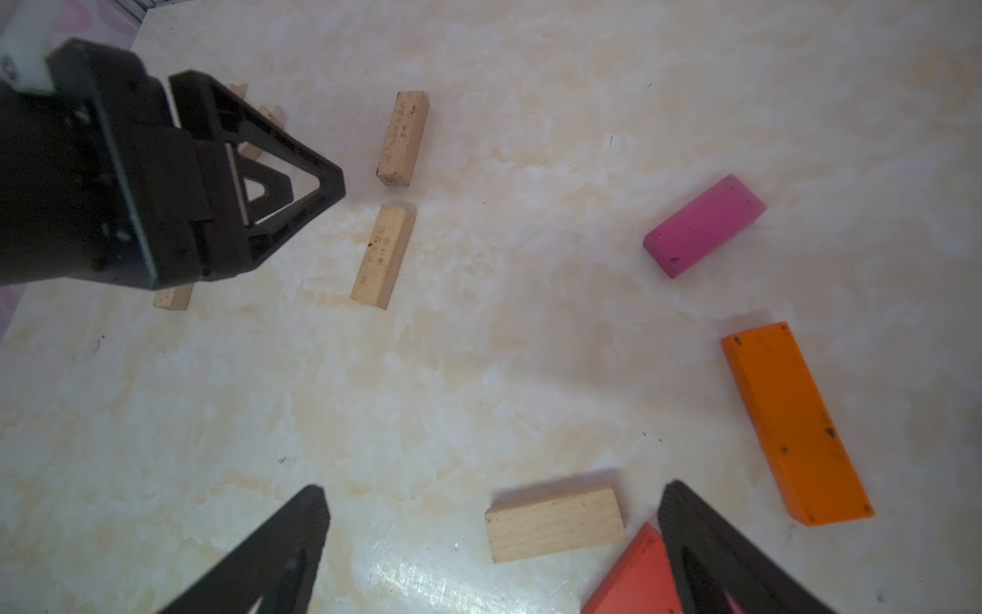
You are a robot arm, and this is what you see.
measured fingertip distance to the short plain block at (554,522) = 121 mm
measured fingertip distance to the red block at (633,579) = 136 mm
